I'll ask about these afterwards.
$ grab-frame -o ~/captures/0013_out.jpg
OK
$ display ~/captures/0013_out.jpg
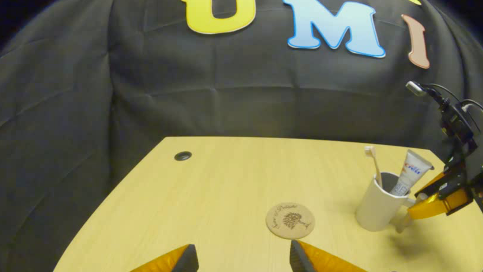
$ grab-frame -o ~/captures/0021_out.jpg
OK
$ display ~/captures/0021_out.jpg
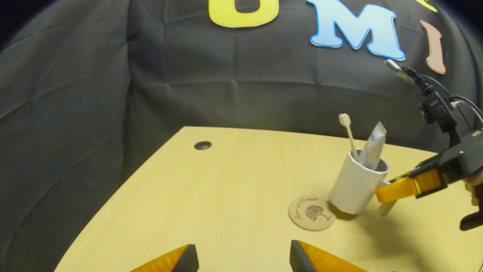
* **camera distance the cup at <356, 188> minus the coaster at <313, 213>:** -5.0cm
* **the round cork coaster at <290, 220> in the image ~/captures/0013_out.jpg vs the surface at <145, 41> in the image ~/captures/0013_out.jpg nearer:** The round cork coaster at <290, 220> in the image ~/captures/0013_out.jpg
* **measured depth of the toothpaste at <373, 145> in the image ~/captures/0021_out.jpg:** 26.1cm
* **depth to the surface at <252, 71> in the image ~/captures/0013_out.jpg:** 70.5cm
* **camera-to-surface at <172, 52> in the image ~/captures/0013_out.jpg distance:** 72.0cm
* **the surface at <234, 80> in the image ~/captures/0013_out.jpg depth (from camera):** 72.4cm
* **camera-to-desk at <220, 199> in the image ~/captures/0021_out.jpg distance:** 37.7cm
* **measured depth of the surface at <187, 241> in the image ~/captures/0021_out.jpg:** 27.1cm
